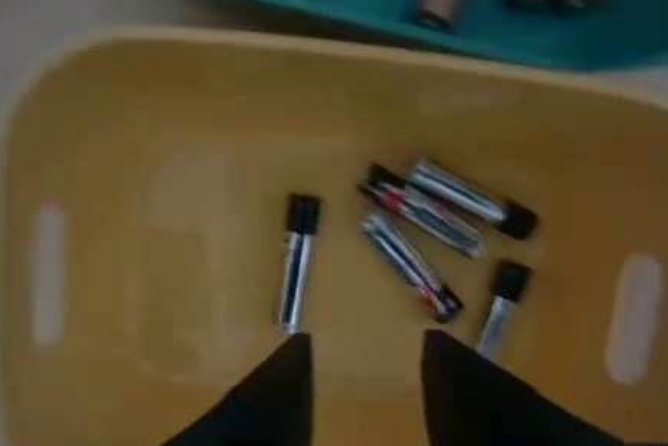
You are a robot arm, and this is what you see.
Where, left or right, would the teal tray at 644,31 be in a top-bottom flipped copy of the picture?
(A) right
(B) left
A
To centre the teal tray at 644,31 in a zoomed-in view, which direction should the view window pan, right or left?
(A) left
(B) right
B
